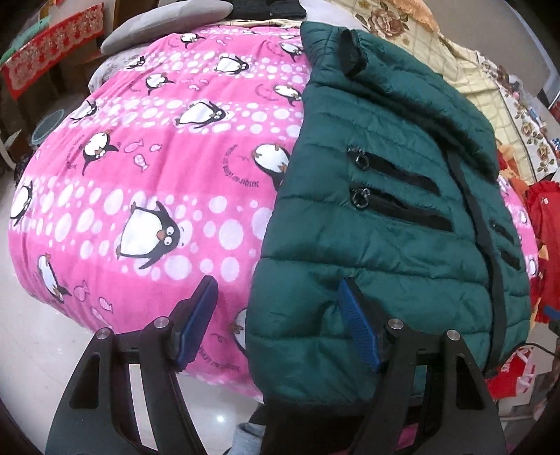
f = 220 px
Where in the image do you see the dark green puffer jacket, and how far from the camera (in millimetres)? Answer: column 385, row 209, 142 mm
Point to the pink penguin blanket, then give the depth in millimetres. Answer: column 157, row 157, 163 mm
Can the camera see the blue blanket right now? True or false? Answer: false
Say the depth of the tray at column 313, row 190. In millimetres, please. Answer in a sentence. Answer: I can't tell, because I don't see any tray.
